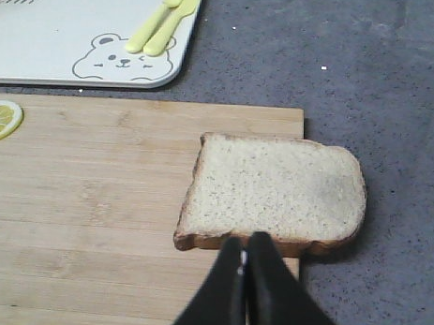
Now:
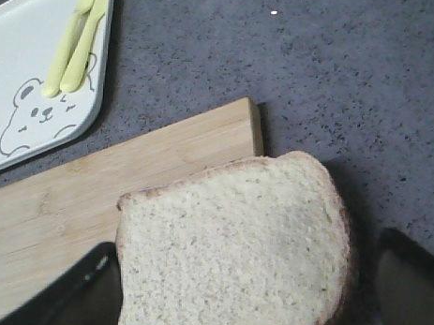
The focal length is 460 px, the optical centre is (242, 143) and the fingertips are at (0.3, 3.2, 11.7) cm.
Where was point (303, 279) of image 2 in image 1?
[333, 214]
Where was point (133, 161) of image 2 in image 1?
[206, 117]
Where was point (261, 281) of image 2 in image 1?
[305, 207]
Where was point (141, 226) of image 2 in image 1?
[219, 154]
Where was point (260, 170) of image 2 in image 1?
[313, 150]
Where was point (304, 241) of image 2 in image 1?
[337, 195]
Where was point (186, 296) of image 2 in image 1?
[250, 201]
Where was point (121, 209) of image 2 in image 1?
[204, 139]
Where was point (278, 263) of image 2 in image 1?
[318, 201]
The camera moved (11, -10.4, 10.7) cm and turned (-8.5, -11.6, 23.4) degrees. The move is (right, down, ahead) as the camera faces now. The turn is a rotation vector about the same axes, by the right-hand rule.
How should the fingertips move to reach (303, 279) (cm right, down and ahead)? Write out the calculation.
Same point in image 1: (333, 214)
Lens distortion: small
Corrected for the turn = (333, 214) rotated by (8.5, 11.6, -23.4) degrees = (440, 85)
Disparity in y = 85 − 279 = -194 px
Pixels from centre = 85 − 143 = -58 px
Depth = (focal length × move down − pixels from centre × move ahead) / disparity = (460 × (-10.4) − (-58) × 10.7) / (-194) = (-4784 − (-620.6)) / (-194) = -4163.4 / (-194) = 21.5 cm
Right of the camera = (x − centre x) × depth / focal length = (303 − 242) × 21.5 / 460 = 2.9 cm
Down from the camera = (y − centre y) × depth / focal length = (279 − 143) × 21.5 / 460 = 6.4 cm
Offset = (right, down, depth) − fingertips = (2.9, 6.4, 21.5) − (0.3, 3.2, 11.7) = (2.6, 3.2, 9.8) cm
Between the fingers? no
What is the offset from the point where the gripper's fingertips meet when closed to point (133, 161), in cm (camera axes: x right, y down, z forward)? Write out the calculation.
Same point in image 1: (206, 117)
Lens distortion: small
Corrected for the turn = (206, 117) rotated by (8.5, 11.6, -23.4) degrees = (276, 47)
Disparity in x = 276 − 133 = 143 px
Pixels from centre = 276 − 242 = 34 px
Depth = (focal length × move right − pixels from centre × move ahead) / disparity = (460 × 11 − 34 × 10.7) / 143 = (5060 − 363.8) / 143 = 4696.2 / 143 = 32.8 cm
Right of the camera = (x − centre x) × depth / focal length = (133 − 242) × 32.8 / 460 = -7.8 cm
Down from the camera = (y − centre y) × depth / focal length = (161 − 143) × 32.8 / 460 = 1.3 cm
Offset = (right, down, depth) − fingertips = (-7.8, 1.3, 32.8) − (0.3, 3.2, 11.7) = (-8.1, -1.9, 21.1) cm
Between the fingers? no
